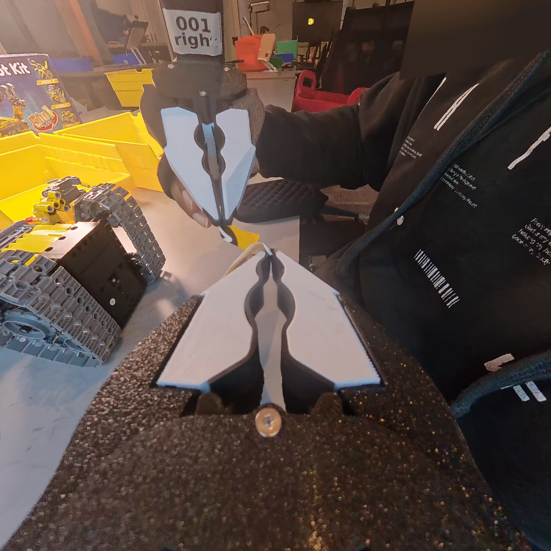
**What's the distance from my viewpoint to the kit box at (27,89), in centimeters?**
About 52.8 cm.

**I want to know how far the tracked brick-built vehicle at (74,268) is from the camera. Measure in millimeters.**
About 202 mm.

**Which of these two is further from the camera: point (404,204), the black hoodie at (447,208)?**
Point (404,204).

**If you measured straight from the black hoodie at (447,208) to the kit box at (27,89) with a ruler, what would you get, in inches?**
About 34.1 in.

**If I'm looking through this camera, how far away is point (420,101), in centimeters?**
About 24.6 cm.

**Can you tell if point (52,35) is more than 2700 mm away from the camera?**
No.

